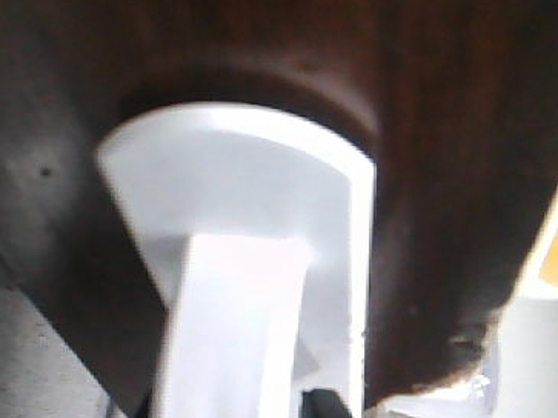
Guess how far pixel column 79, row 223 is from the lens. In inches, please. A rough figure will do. 4
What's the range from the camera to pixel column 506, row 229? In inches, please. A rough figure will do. 4
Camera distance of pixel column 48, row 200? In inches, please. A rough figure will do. 4
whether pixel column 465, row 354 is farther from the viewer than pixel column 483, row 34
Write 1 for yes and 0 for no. 1
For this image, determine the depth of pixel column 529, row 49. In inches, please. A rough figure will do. 3
